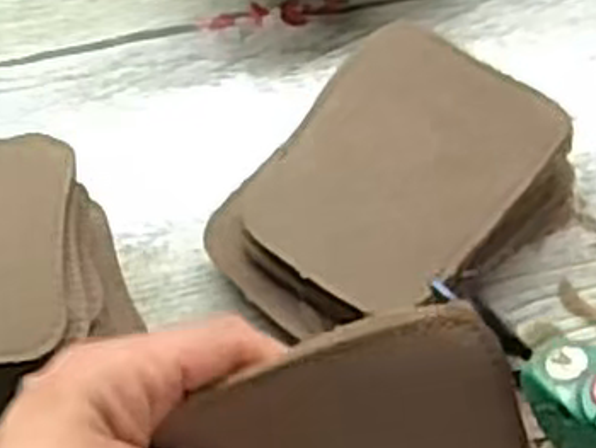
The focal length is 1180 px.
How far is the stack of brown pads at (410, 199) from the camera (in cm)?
46.7
